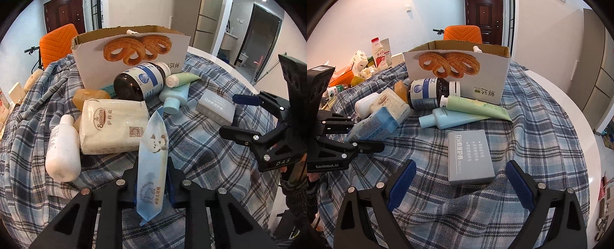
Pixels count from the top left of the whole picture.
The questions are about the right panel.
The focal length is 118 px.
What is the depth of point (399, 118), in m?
0.167
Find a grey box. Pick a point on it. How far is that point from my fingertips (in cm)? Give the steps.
Where the fingertips would meet: pixel (460, 160), depth ~ 12.9 cm
Grey box: pixel (470, 156), depth ~ 12.3 cm
Forward = object depth - fingertip depth = 12.3 - 12.9 = -0.6 cm
Right of the fingertips ~ 1.0 cm
Down from the fingertips ~ -0.6 cm
Distance = sqrt(forward**2 + right**2 + down**2) = sqrt((-0.6)**2 + 1.0**2 + (-0.6)**2) = 1.3 cm
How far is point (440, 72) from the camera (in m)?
0.201
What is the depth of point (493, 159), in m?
0.139
